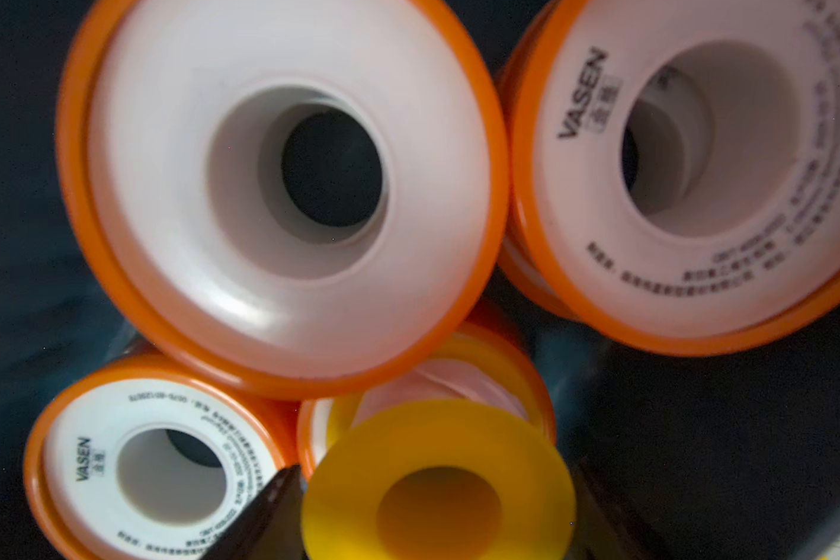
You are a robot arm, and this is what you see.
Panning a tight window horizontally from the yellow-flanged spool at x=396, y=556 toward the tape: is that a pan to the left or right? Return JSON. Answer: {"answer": "left"}
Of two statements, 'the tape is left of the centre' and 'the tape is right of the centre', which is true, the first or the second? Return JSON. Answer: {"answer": "the first"}
